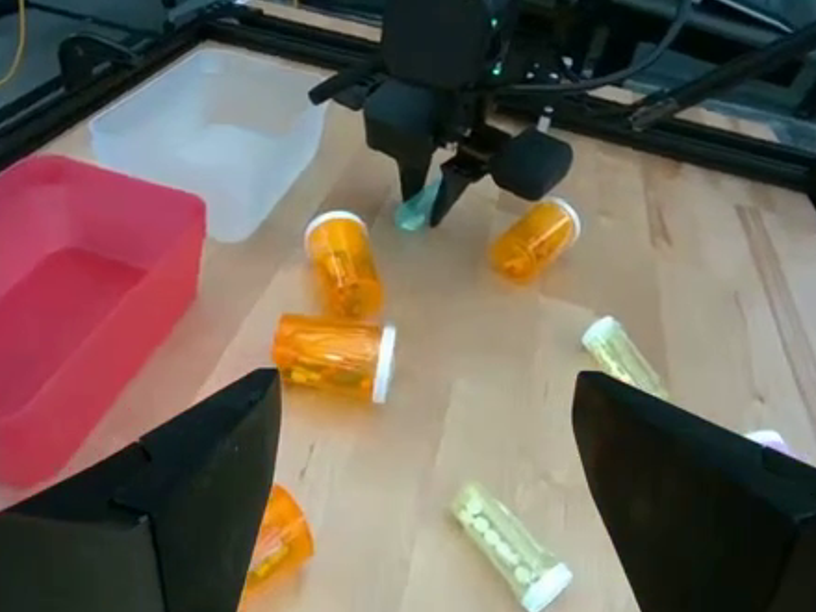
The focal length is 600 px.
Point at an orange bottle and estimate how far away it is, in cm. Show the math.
Pixel: (544, 232)
Opposite edges: (501, 272), (570, 208)
Span in the image = √((570 - 501)² + (272 - 208)²) = 94 px
Real span ≈ 7.8 cm
Depth = focal length · real span / span in the image = 600 · 7.8 / 94 = 49.8 cm
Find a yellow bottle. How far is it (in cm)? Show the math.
Pixel: (338, 251)
Opposite edges: (316, 272), (372, 257)
Span in the image = √((372 - 316)² + (272 - 257)²) = 58 px
Real span ≈ 4.0 cm
Depth = focal length · real span / span in the image = 600 · 4.0 / 58 = 41.4 cm
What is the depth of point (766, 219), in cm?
62.9
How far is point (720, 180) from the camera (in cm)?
68.1
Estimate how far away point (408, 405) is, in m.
0.369
